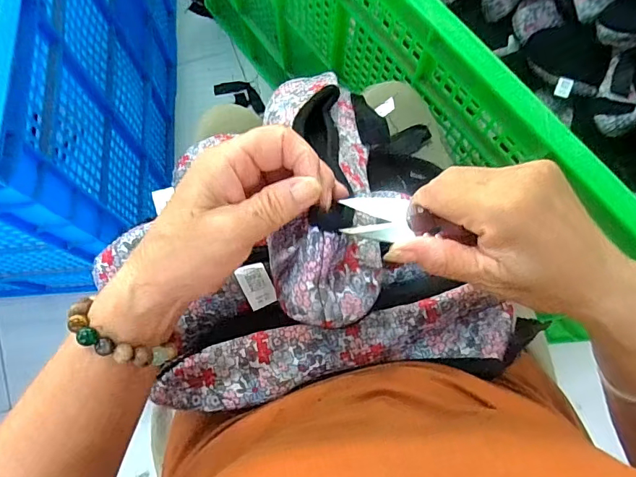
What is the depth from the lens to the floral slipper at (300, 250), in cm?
32.6
